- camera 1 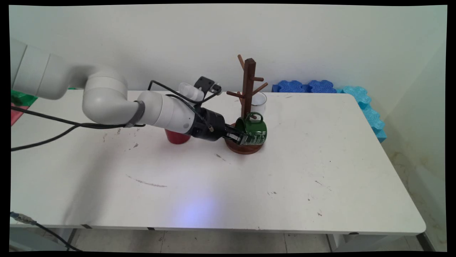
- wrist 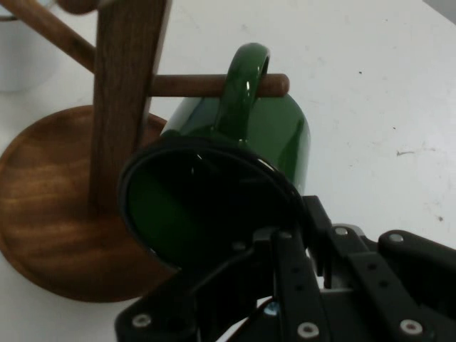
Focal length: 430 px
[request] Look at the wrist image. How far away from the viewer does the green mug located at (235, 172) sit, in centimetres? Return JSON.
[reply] {"estimate_cm": 22.8}
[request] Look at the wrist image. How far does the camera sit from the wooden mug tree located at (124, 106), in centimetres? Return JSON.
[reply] {"estimate_cm": 18.0}
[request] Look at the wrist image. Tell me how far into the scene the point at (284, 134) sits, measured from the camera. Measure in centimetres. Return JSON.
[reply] {"estimate_cm": 19.2}
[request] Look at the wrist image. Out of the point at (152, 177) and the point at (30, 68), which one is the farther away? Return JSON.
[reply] {"estimate": "point at (30, 68)"}
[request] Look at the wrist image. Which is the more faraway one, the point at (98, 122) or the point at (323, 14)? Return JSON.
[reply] {"estimate": "point at (323, 14)"}
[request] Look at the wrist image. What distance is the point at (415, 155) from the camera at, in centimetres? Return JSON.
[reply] {"estimate_cm": 41.8}
